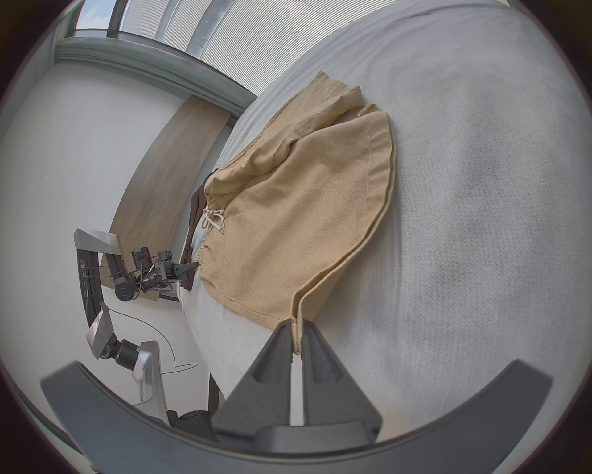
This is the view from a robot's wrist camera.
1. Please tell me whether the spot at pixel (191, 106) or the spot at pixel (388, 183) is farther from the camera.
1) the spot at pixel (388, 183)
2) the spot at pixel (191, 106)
2
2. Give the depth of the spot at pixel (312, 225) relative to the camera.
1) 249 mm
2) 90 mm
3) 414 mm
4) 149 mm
4
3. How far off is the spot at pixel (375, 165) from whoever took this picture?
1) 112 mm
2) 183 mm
1
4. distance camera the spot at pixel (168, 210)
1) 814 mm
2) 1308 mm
1
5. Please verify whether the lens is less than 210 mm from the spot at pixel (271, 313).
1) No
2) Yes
2
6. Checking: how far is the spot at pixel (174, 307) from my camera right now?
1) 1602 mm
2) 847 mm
2
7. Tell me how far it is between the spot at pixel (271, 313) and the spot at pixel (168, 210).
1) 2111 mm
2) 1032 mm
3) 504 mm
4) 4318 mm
2
